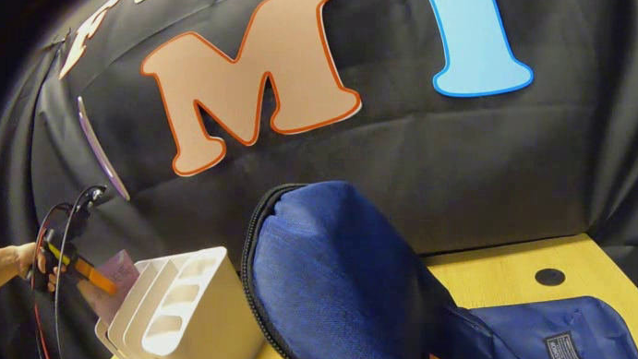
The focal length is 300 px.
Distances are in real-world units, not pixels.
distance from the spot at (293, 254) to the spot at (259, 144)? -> 42.4 cm.
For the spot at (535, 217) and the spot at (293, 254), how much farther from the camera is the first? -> 32.1 cm.
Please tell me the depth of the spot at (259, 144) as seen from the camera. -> 51.1 cm.
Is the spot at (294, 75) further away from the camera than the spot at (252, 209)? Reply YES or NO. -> NO.
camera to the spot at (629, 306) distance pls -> 20.3 cm.
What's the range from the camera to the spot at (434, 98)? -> 41.8 cm.
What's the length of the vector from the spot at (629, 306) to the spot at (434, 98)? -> 48.0 cm.
